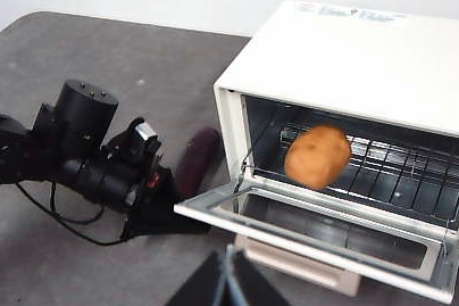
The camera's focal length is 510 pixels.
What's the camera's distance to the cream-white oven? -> 58.6 cm
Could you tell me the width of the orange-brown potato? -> 6.7 cm
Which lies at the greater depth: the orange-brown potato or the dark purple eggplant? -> the dark purple eggplant
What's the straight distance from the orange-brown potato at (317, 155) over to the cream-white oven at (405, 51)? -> 15.7 cm
